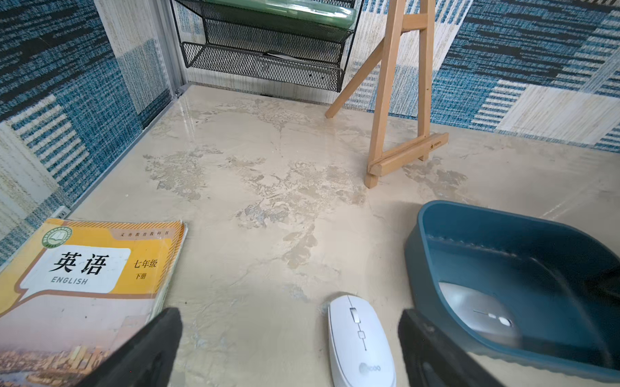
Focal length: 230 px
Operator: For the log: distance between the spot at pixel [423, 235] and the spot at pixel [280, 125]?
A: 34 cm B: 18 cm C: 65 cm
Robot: A
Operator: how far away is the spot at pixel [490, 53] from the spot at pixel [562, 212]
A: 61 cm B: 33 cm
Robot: B
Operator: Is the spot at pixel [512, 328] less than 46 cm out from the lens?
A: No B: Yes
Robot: B
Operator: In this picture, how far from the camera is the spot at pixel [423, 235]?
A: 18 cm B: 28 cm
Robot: B
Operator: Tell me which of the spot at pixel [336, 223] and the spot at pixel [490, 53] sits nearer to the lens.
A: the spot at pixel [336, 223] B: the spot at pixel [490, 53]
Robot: A
